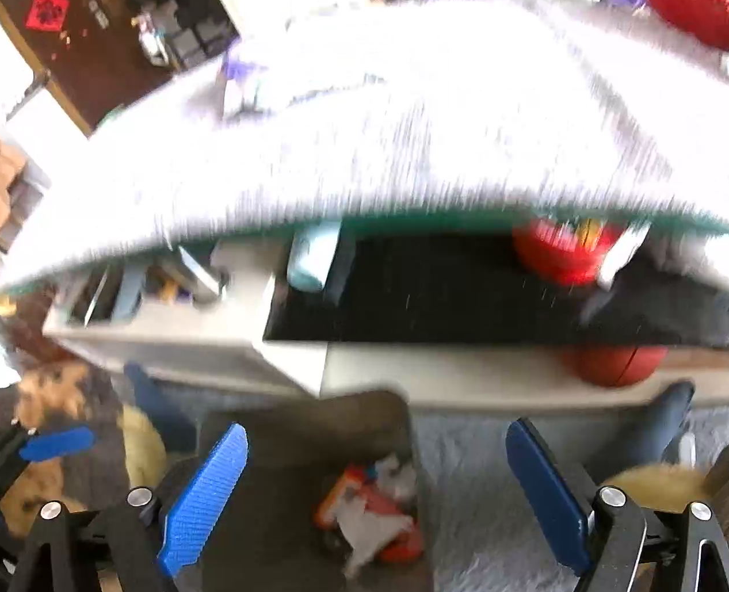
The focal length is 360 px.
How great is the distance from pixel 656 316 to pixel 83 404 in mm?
571

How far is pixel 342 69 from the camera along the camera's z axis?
0.744 ft

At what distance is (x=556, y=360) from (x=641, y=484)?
0.20 metres

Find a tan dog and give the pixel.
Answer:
(51, 388)

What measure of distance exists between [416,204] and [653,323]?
0.867 feet

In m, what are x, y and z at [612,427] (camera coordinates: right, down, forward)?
(0.326, 0.165, 0.358)

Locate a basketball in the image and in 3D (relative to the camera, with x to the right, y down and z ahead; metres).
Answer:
[615,363], at (0.238, 0.059, 0.271)

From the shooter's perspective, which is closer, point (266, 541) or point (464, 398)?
point (266, 541)

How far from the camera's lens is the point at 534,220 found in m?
0.12

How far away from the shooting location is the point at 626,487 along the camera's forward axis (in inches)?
8.53

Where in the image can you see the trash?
(374, 516)

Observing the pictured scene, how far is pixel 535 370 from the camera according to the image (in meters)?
0.39

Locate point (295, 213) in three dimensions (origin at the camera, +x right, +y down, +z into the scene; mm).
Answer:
(-29, -35, 144)

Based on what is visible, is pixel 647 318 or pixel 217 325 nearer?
pixel 647 318

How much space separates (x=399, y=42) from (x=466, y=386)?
0.38 meters

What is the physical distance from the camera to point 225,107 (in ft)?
0.77

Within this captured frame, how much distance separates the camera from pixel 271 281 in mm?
358

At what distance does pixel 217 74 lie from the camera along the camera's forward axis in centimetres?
35.4

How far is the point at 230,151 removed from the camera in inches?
7.80

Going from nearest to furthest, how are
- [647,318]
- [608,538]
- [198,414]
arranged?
[608,538] → [647,318] → [198,414]
